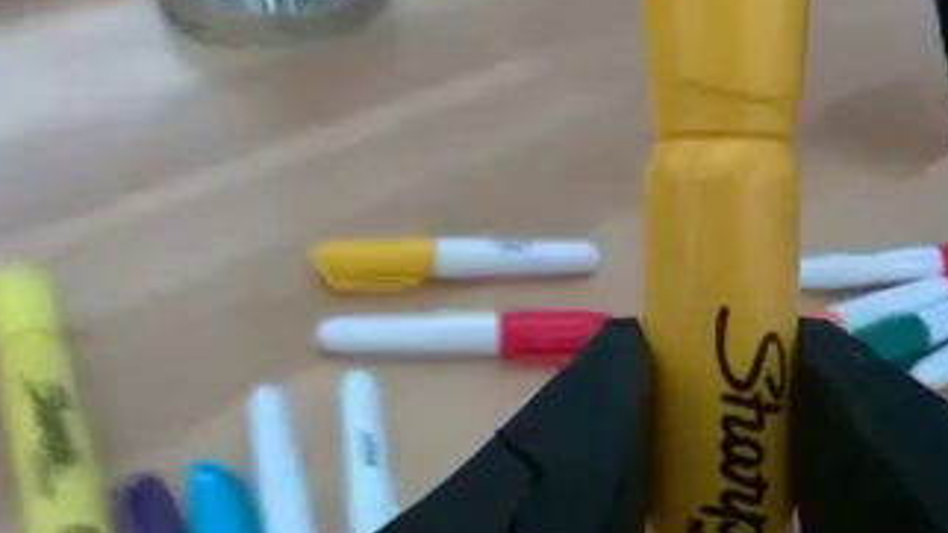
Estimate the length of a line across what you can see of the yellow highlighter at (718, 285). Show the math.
Real size ≈ 1.6 cm
Opposite edges: (643, 284), (799, 287)
Size in pixels = √((799 - 643)² + (287 - 284)²) = 156 px
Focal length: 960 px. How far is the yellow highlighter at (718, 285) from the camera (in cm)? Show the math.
Distance from the camera = focal length · real size / size in pixels = 960 · 1.6 / 156 = 9.8 cm
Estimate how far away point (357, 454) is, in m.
0.241
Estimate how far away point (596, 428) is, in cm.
7.4
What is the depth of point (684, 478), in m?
0.093
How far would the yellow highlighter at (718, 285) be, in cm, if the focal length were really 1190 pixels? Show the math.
Distance from the camera = focal length · real size / size in pixels = 1190 · 1.6 / 156 = 12.2 cm
